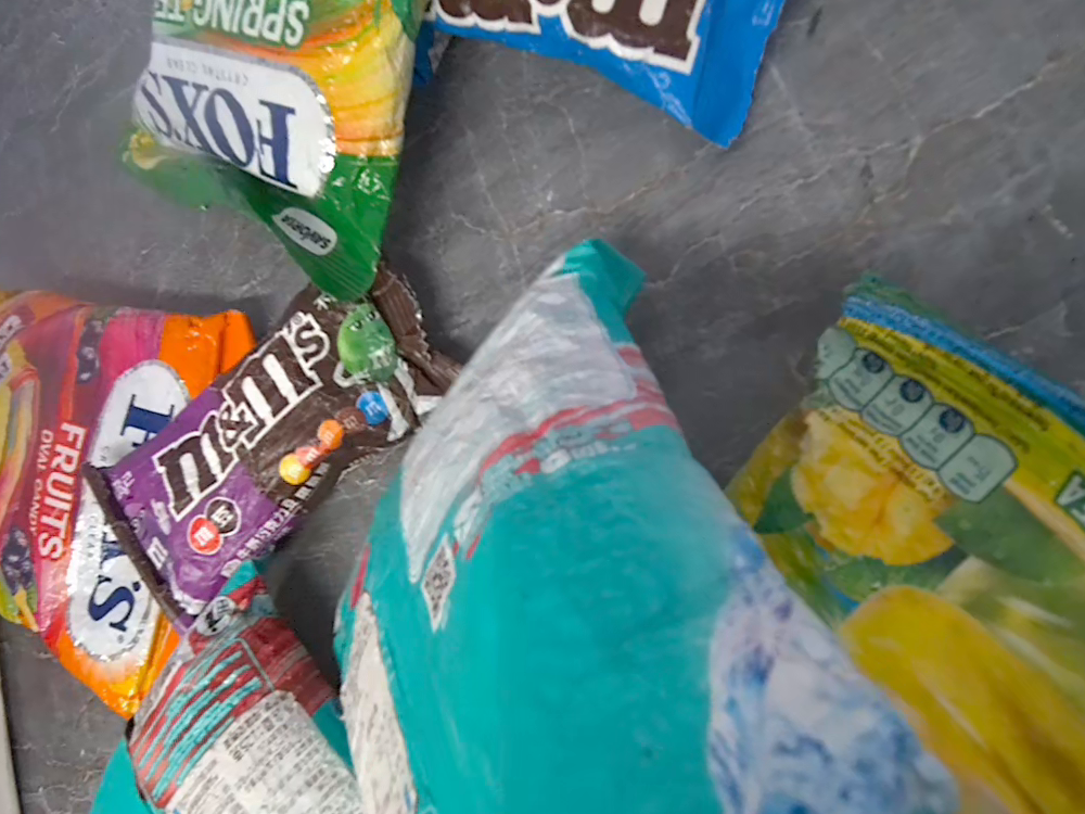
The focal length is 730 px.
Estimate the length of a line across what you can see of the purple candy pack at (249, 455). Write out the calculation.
Physical size ≈ 11.7 cm
Edge pixels: (132, 554), (419, 314)
Apparent size = √((419 − 132)² + (554 − 314)²) = 374 px
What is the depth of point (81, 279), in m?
0.305
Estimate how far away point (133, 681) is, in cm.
24.5
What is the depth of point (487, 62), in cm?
20.9
